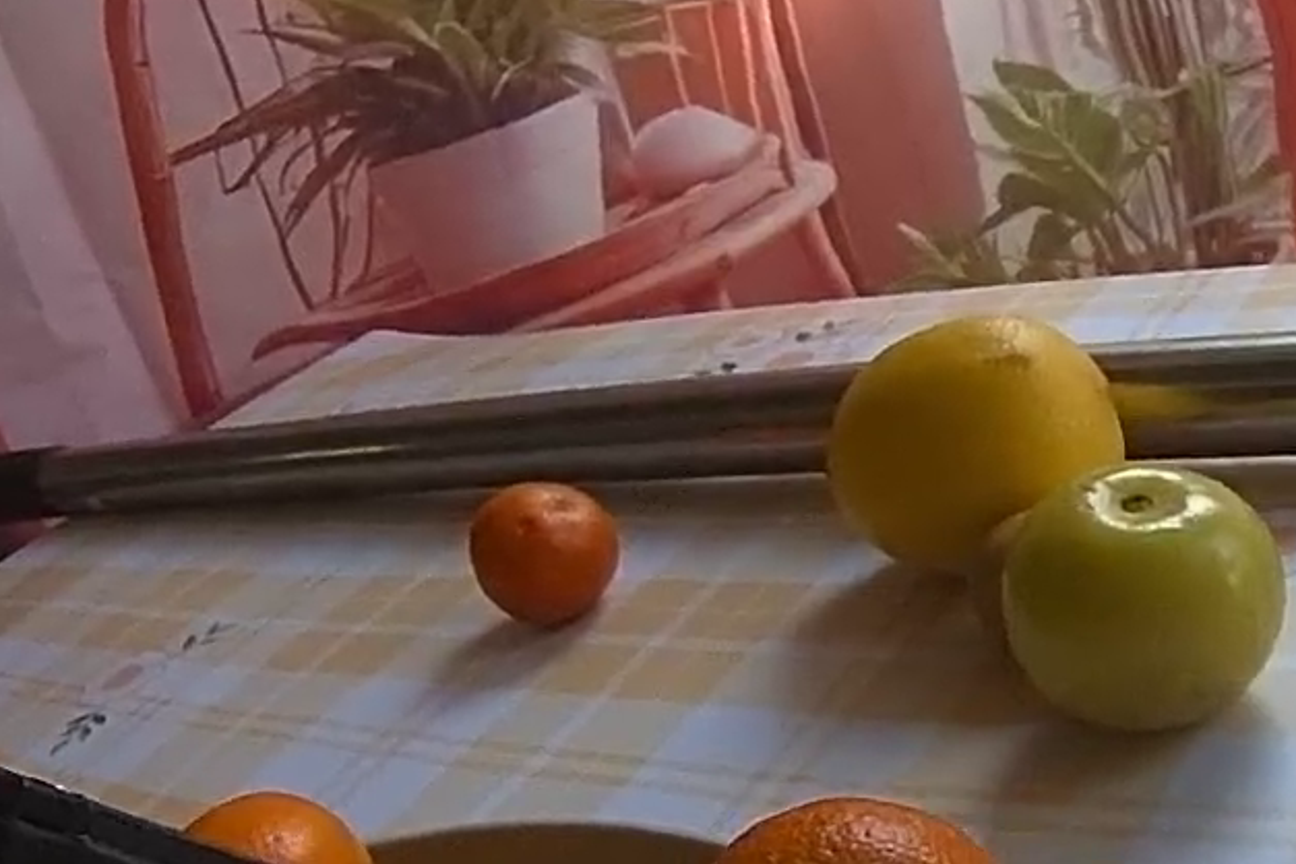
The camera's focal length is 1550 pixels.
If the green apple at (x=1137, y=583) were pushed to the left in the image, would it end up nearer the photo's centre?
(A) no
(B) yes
B
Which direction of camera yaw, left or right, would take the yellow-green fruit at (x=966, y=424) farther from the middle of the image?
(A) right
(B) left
B
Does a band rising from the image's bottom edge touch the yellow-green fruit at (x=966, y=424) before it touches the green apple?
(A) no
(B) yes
A
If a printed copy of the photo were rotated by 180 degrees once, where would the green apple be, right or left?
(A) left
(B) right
A
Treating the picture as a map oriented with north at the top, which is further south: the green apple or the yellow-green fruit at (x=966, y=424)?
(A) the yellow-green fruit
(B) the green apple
B
